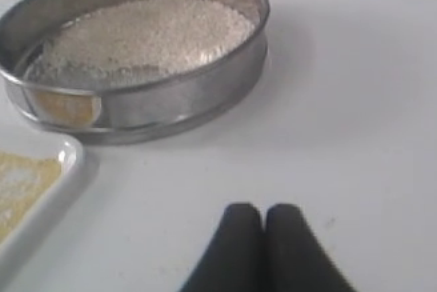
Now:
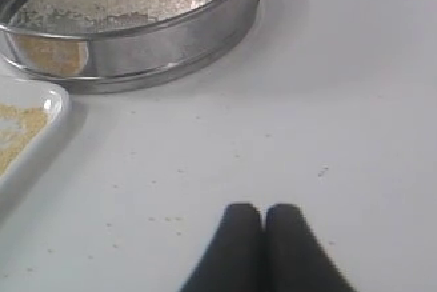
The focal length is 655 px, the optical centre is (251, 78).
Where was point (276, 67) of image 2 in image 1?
[282, 118]
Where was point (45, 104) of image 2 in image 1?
[60, 156]
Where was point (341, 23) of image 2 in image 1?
[345, 75]
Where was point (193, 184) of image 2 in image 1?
[203, 235]
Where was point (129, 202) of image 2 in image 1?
[141, 252]
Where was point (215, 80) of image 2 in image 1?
[223, 131]
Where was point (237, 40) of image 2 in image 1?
[245, 92]
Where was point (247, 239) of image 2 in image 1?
on the gripper
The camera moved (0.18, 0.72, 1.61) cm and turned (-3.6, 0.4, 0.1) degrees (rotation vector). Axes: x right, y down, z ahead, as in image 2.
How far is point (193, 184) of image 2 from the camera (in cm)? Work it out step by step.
Match in image 1: (203, 235)
Lens distortion: small
With the camera's turn undone = (203, 235) rotated by (3.6, -0.4, -0.1) degrees = (199, 192)
Disparity in y = 192 - 184 = 8 px, too small to triangulate
Depth ≈ 36.0 cm
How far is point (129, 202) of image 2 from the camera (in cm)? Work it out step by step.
Match in image 1: (141, 252)
Lens distortion: small
With the camera's turn undone = (141, 252) rotated by (3.6, -0.4, -0.1) degrees = (138, 209)
Disparity in x = 138 - 129 = 9 px, too small to triangulate
Depth ≈ 35.3 cm
